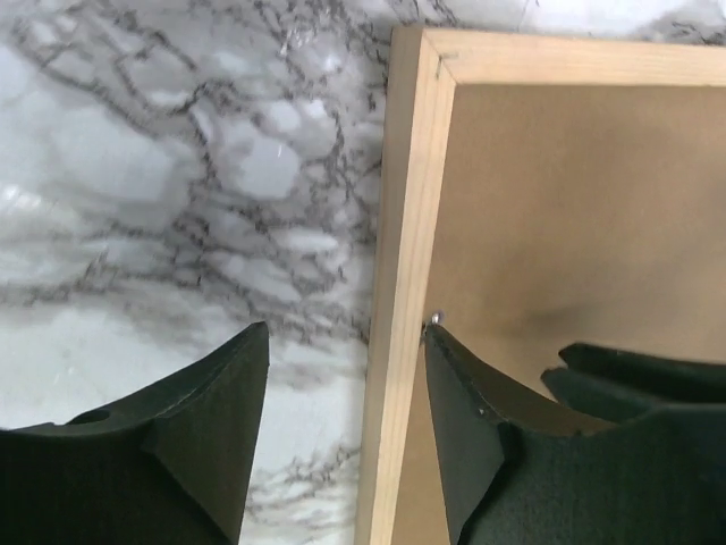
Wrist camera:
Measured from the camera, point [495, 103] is 15.9 cm away.
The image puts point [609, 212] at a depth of 21.2 cm.
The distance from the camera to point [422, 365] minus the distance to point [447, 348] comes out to 9.3 cm.
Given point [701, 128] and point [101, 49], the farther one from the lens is point [701, 128].
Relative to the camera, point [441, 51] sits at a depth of 13.3 cm.
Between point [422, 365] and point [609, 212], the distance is 11.6 cm.
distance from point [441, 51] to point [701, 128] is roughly 15.7 cm
